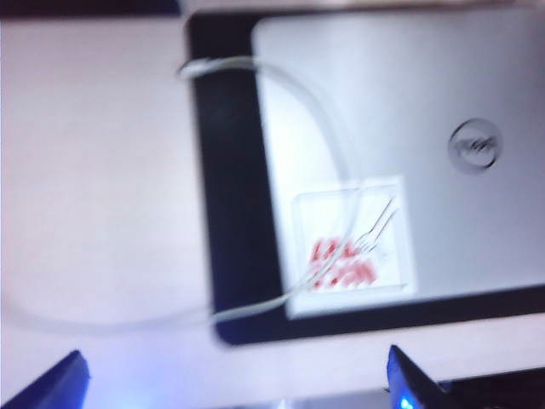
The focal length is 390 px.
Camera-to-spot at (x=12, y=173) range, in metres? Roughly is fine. 0.30
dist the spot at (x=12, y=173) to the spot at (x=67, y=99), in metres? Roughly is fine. 0.07
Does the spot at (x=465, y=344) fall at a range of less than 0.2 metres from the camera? No
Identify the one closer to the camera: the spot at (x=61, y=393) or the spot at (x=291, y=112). spot at (x=61, y=393)
